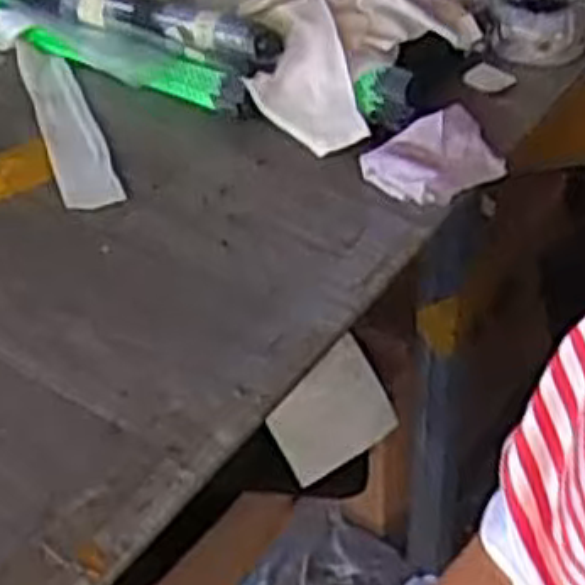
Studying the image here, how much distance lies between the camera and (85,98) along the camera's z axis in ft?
2.963

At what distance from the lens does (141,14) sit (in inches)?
35.40

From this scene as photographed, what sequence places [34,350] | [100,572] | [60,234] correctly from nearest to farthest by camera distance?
[100,572], [34,350], [60,234]

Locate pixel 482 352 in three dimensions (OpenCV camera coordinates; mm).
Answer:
(222, 69, 1379)

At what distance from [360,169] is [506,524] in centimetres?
47.4

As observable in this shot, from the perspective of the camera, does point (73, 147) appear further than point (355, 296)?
Yes

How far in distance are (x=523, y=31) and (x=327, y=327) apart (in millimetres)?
332

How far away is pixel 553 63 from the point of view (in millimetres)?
917

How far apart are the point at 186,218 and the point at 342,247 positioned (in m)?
0.108

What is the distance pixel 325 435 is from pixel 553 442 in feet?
2.602

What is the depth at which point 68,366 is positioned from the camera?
2.312 feet

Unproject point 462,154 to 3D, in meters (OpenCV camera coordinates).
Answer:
(0.120, -0.097, 0.826)

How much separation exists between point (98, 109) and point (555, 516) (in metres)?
0.625

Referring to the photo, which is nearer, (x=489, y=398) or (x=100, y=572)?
(x=100, y=572)

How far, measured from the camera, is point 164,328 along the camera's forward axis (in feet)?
2.336

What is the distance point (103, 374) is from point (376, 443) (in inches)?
19.64

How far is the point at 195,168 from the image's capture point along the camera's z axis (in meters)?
0.832

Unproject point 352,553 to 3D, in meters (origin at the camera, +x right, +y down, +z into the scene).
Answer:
(0.065, 0.276, 1.286)

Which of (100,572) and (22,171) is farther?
(22,171)

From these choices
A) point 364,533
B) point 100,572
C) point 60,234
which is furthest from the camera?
point 364,533

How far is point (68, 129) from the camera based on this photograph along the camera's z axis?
2.820 feet

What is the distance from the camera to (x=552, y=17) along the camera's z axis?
2.958 ft

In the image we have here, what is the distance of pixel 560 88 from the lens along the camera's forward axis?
3.015 feet
